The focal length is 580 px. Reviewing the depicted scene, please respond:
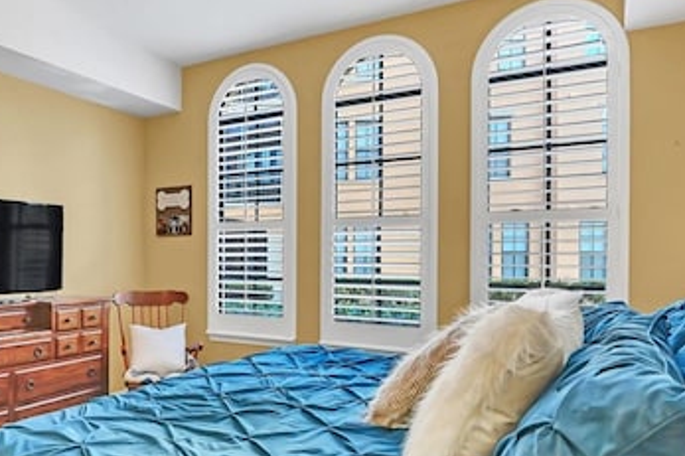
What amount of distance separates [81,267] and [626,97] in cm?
381

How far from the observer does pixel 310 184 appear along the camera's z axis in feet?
14.0

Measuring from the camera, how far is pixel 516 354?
1283 mm

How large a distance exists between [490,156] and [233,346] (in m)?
2.34

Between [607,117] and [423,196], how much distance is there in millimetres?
1105

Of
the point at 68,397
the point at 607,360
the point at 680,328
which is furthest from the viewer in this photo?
the point at 68,397

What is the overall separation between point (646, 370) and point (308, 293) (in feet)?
11.0

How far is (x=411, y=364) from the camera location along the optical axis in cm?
185

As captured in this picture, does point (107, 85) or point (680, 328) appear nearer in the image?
point (680, 328)

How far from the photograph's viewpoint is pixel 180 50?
4.41m

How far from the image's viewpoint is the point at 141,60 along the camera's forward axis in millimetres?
4334

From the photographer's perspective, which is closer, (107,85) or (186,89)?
(107,85)

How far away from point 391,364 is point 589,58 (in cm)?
222

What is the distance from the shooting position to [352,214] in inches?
164

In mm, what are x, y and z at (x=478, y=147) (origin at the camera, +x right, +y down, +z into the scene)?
(819, -497, 3822)

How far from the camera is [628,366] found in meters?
1.01

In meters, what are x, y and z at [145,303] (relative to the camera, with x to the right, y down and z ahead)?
(-1.52, 0.57, 4.19)

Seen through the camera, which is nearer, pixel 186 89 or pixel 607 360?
pixel 607 360

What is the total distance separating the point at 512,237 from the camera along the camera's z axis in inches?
147

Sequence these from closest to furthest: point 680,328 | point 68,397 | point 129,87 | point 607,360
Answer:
point 607,360 → point 680,328 → point 68,397 → point 129,87

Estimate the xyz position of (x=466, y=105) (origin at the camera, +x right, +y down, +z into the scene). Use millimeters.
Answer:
(752, -765, 3863)

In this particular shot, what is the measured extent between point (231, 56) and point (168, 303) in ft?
6.62

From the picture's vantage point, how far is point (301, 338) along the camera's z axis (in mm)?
4261
